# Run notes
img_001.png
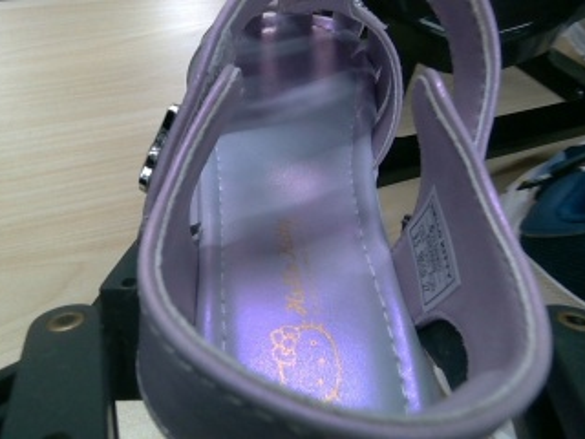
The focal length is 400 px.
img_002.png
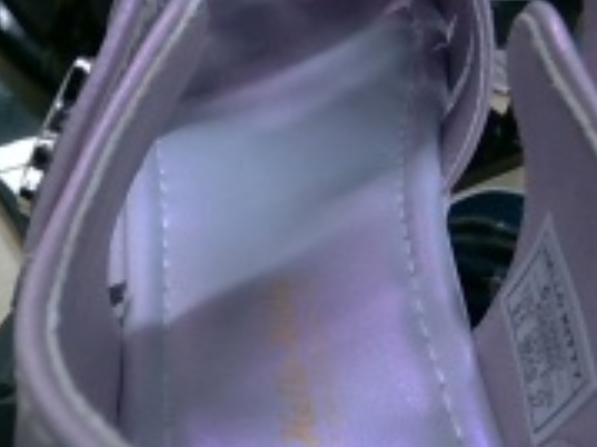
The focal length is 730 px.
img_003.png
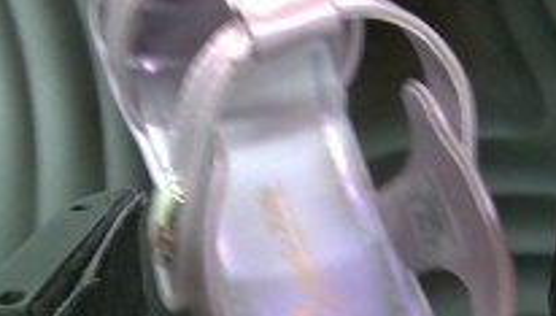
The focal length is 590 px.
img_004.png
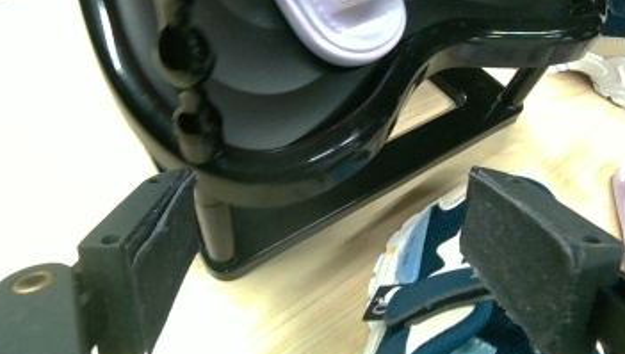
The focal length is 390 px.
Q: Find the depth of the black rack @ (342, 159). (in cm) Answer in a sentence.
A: The black rack @ (342, 159) has a depth from the camera of 14.8 centimetres.
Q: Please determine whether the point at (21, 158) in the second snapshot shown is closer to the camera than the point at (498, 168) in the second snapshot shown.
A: yes
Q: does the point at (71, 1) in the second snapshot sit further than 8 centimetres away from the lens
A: yes
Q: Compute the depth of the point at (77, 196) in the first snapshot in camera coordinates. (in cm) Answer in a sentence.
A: The camera sees the point at (77, 196) in the first snapshot at a depth of 23.0 centimetres.
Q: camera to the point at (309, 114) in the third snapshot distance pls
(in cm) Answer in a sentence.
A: Measured from the camera, the point at (309, 114) in the third snapshot is 15.1 centimetres away.
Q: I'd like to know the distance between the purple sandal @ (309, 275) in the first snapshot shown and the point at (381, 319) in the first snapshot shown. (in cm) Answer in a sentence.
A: The direct distance between the purple sandal @ (309, 275) in the first snapshot shown and the point at (381, 319) in the first snapshot shown works out to 1.7 centimetres.
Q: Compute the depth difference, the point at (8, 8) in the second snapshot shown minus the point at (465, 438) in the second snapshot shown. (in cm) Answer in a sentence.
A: Subtracting the depth of the point at (465, 438) in the second snapshot shown from that of the point at (8, 8) in the second snapshot shown gives 12.8 centimetres.
